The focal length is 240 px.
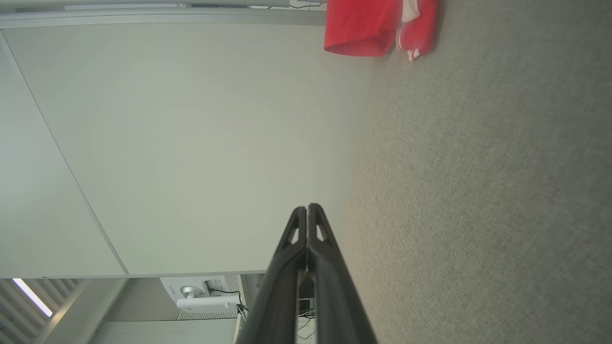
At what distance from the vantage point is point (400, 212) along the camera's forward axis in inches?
10.16

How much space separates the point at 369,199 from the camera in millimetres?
367

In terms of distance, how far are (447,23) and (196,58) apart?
0.66 m

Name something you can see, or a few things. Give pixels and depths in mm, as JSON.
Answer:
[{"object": "garment", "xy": [377, 26], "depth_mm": 224}]

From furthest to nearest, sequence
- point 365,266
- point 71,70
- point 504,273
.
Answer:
point 71,70
point 365,266
point 504,273

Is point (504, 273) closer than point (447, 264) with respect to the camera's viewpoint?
Yes

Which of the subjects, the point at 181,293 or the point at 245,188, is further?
the point at 181,293

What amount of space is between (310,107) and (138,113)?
0.51 m

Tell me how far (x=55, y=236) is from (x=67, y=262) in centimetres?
13.7

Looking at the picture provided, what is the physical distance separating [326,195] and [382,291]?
589 mm

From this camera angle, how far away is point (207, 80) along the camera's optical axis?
0.67 meters

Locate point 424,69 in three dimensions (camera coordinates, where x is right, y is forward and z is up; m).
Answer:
(0.106, 0.209, 0.110)

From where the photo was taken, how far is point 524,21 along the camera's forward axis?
0.395 feet

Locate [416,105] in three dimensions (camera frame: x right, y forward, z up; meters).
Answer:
(0.105, 0.223, 0.082)

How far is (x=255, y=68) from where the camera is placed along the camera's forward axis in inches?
26.26

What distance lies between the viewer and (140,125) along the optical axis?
0.71 meters

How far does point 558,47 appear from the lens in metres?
0.11

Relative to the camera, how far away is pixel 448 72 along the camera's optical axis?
0.586 ft
